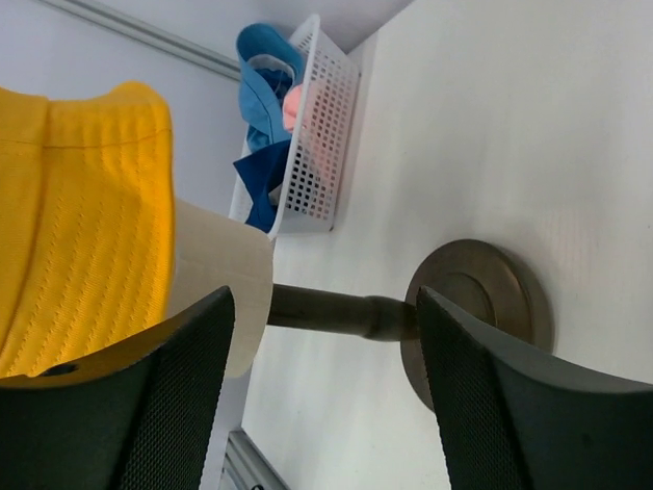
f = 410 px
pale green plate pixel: Not in view.
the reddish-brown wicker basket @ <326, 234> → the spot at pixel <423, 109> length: Not visible.
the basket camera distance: 23 inches.
